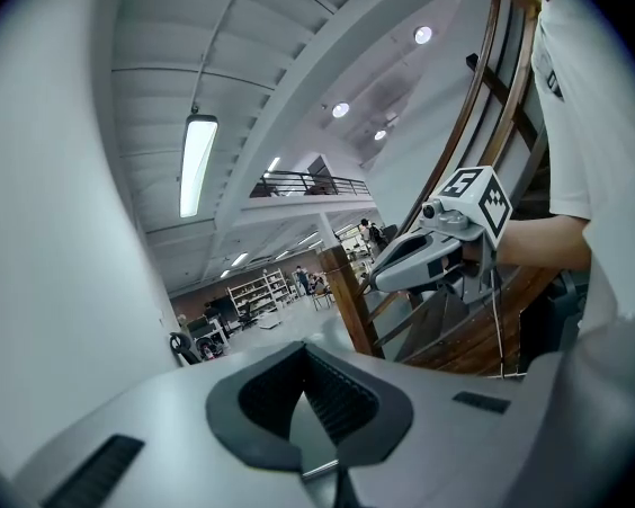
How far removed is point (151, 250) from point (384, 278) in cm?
319.4

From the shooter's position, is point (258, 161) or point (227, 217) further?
point (227, 217)

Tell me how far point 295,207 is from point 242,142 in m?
2.407

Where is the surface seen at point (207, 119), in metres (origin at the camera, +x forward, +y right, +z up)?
(0.713, -0.609, 0.786)

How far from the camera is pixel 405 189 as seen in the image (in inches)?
78.31

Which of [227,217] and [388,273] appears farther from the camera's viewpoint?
[227,217]

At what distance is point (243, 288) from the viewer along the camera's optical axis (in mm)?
5608

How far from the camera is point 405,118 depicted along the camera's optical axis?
5.618 feet

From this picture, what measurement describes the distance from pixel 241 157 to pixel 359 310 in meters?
1.815

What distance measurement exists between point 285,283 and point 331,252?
5152 millimetres

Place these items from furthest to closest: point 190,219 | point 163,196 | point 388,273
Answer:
point 190,219 > point 163,196 > point 388,273

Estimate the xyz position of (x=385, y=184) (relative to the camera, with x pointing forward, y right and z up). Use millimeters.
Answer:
(2165, 931, 949)

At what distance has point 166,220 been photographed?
6.005 feet

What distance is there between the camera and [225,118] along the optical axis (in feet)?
3.461

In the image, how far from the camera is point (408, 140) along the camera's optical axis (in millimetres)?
1778

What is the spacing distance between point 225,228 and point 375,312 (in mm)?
2576

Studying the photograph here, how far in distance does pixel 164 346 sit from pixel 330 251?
1425 millimetres

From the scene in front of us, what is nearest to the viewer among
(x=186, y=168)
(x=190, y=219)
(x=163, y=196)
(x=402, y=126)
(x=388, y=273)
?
(x=388, y=273)

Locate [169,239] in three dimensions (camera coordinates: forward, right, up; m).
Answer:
(2.037, -2.246, 0.250)

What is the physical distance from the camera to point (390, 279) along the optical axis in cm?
18.9

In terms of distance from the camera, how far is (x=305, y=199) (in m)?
4.062

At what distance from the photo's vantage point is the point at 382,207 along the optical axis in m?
2.303

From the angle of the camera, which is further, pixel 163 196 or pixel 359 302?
pixel 163 196
